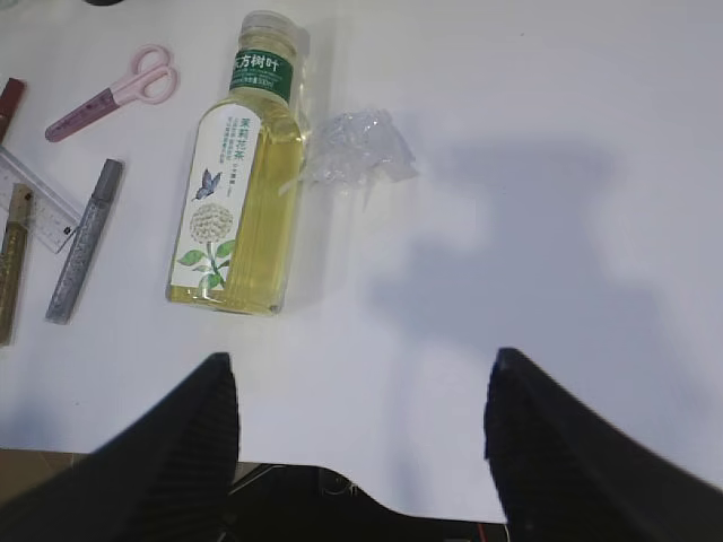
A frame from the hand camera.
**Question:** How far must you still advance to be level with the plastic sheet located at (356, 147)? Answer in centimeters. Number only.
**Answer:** 24.1

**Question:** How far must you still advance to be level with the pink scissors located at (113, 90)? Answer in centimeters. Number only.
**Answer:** 37.1

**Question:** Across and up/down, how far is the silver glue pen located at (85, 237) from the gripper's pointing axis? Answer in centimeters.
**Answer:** 20.1 to the left, then 9.3 down

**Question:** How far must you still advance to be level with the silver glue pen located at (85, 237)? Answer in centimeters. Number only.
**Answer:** 29.5

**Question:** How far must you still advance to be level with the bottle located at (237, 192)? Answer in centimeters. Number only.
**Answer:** 22.2

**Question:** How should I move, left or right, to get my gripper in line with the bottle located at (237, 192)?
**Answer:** left

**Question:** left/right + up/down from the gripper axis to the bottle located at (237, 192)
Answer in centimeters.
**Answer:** 6.8 to the left, then 3.4 down

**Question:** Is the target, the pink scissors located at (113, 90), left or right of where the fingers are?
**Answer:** left

